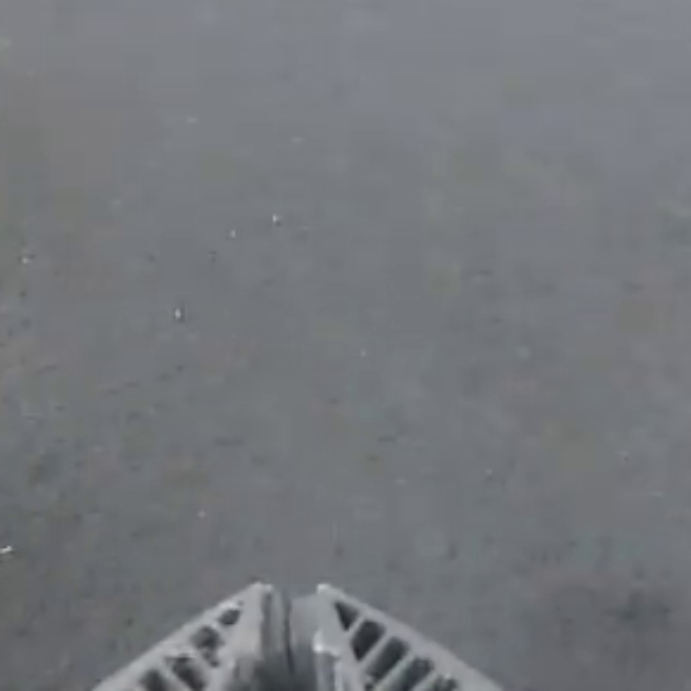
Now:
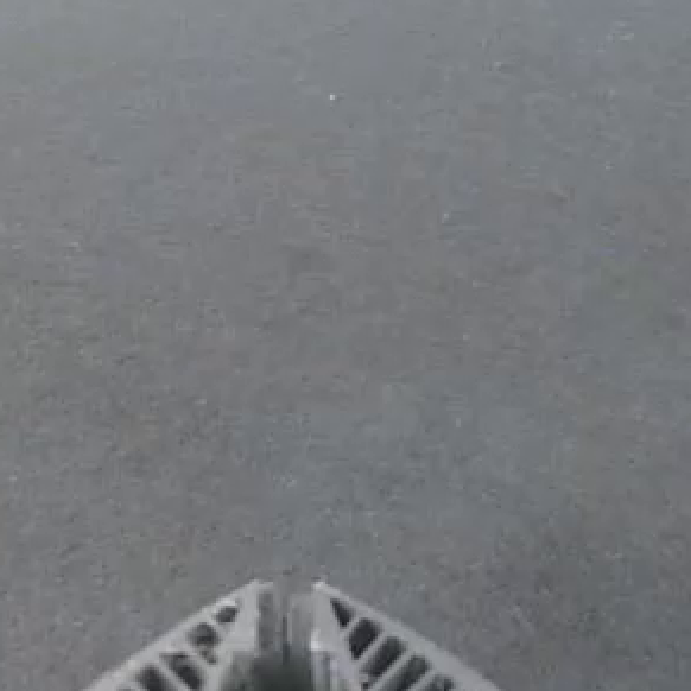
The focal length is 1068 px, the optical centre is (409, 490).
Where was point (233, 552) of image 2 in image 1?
[550, 499]
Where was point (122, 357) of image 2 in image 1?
[475, 266]
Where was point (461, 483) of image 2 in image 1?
out of view
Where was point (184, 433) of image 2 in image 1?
[523, 363]
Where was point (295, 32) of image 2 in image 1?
out of view
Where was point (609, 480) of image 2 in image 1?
out of view
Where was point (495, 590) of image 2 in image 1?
out of view
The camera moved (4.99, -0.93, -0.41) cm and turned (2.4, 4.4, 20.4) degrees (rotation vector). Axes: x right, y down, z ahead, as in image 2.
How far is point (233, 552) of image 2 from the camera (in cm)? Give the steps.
Same point in image 1: (550, 499)
Lens distortion: small
Without the rotation = (550, 499) rotated by (-2.4, -4.4, -20.4) degrees = (471, 508)
Parallax in x = 471 − 233 = 238 px
Pixels from centre = 471 − 409 = 62 px
Depth = (focal length × move right − pixels from centre × move ahead) / parallax = (1068 × 4.99 − 62 × (-0.41)) / 238 = (5329.32 − (-25.42)) / 238 = 5354.74 / 238 = 22.5 cm
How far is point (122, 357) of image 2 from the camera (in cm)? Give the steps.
Same point in image 1: (475, 266)
Lens distortion: small
Without the rotation = (475, 266) rotated by (-2.4, -4.4, -20.4) degrees = (321, 317)
Parallax in x = 321 − 122 = 199 px
Pixels from centre = 321 − 409 = -88 px
Depth = (focal length × move right − pixels from centre × move ahead) / parallax = (1068 × 4.99 − (-88) × (-0.41)) / 199 = (5329.32 − 36.08) / 199 = 5293.24 / 199 = 26.6 cm
